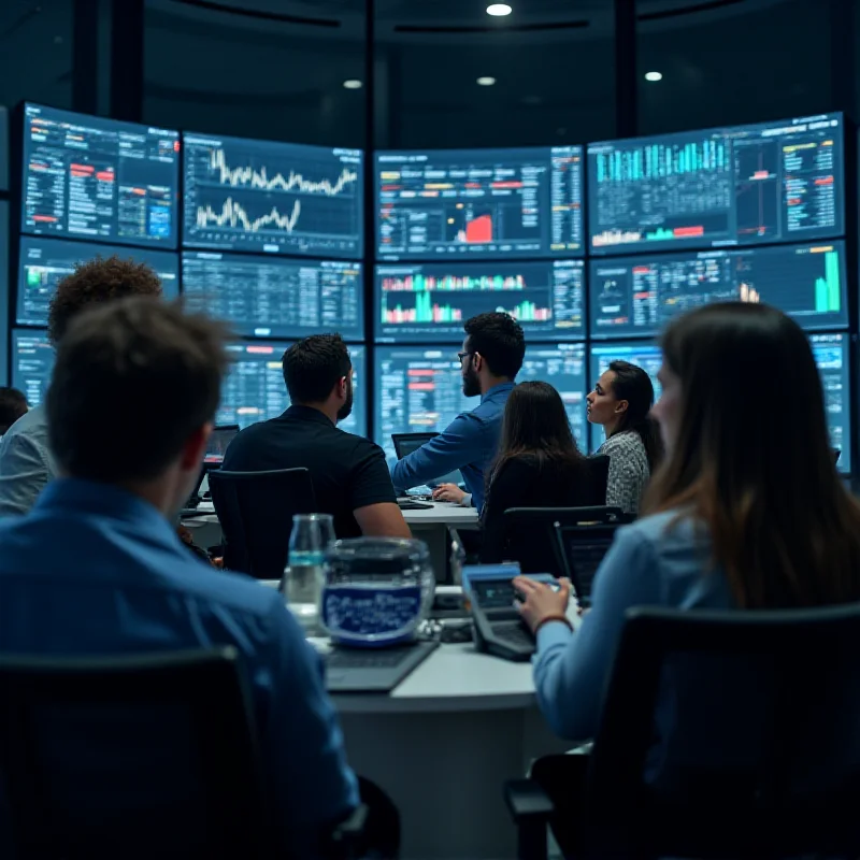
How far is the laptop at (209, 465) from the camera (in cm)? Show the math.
Opposite edges: (228, 424), (188, 515)
Actual span: about 42.8 cm
Span in pixels = sqrt((228 - 188)^2 + (515 - 424)^2) = 99 px
Focal length: about 990 px
Depth = focal length * actual span / span in pixels = 990 * 42.8 / 99 = 428.0 cm
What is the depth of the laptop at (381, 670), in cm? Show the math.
Opposite edges: (323, 656), (434, 650)
Actual span: about 16.0 cm
Span in pixels = sqrt((434 - 323)^2 + (656 - 650)^2) = 111 px
Depth = focal length * actual span / span in pixels = 990 * 16.0 / 111 = 142.7 cm
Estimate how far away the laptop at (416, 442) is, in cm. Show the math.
Opposite edges: (391, 435), (464, 486)
Actual span: about 39.7 cm
Span in pixels = sqrt((464 - 391)^2 + (486 - 435)^2) = 89 px
Depth = focal length * actual span / span in pixels = 990 * 39.7 / 89 = 441.6 cm
